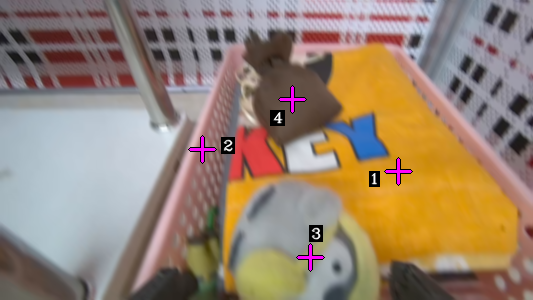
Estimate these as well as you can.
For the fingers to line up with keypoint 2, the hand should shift 75 millimetres left.
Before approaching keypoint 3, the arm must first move 11 millimetres right and 4 millimetres up.
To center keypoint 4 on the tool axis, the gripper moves 6 millimetres right and 34 millimetres up.
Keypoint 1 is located 132 millimetres from the end effector's fingertips.
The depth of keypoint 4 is 211 millimetres.
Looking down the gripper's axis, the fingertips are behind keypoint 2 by 124 millimetres.
